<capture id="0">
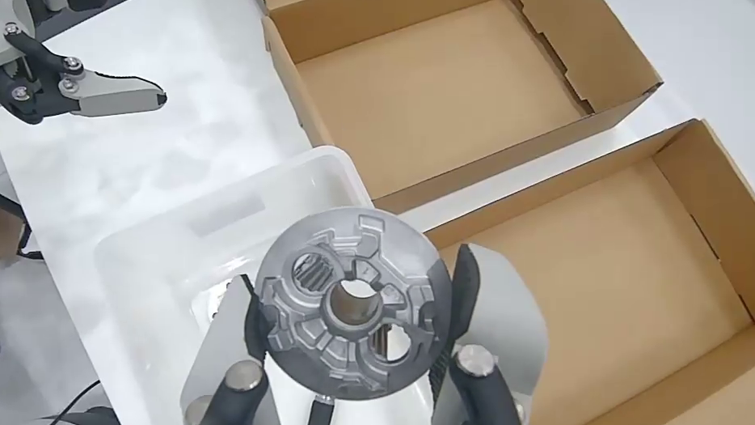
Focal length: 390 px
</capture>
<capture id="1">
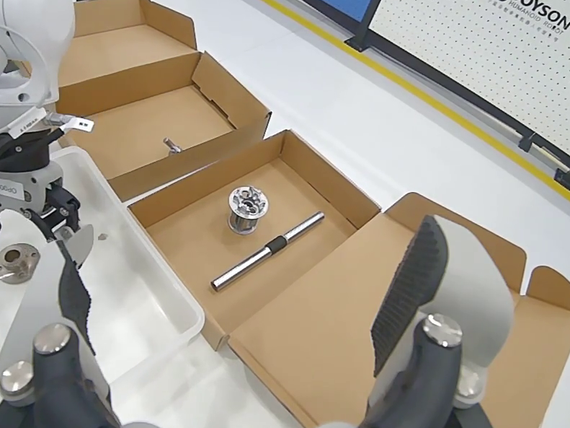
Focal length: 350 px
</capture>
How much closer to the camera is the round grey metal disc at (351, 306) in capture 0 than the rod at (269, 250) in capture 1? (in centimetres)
39.1 cm
